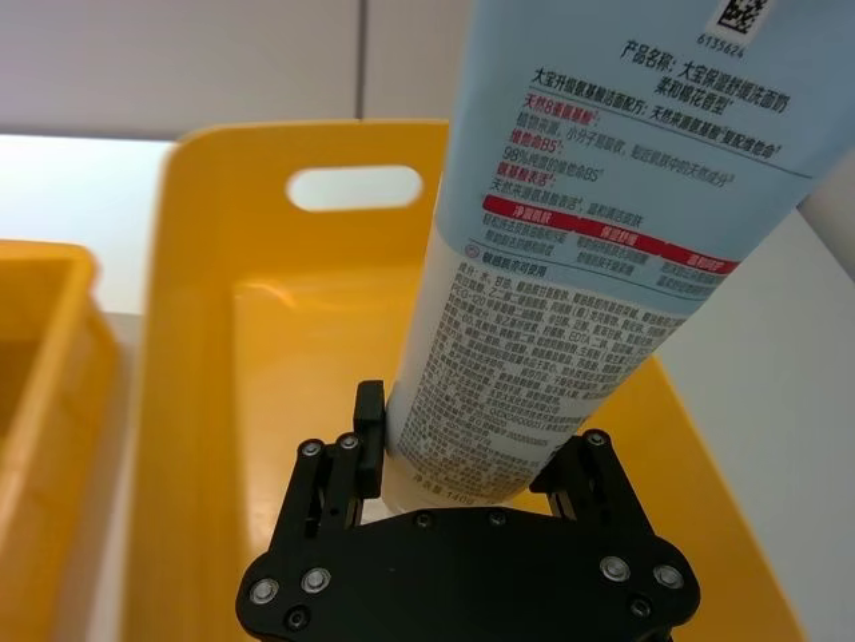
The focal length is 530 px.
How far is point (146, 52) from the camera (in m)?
0.397
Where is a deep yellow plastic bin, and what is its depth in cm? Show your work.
Position in the image: (58, 347)
Edge pixels: (58, 245), (58, 597)
Size in the image = 597 − 245 = 352 px
Actual size ≈ 17.1 cm
Distance from the camera = focal length × actual size / size in the image = 530 × 17.1 / 352 = 25.7 cm
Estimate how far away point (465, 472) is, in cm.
13.6
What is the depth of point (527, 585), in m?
0.102
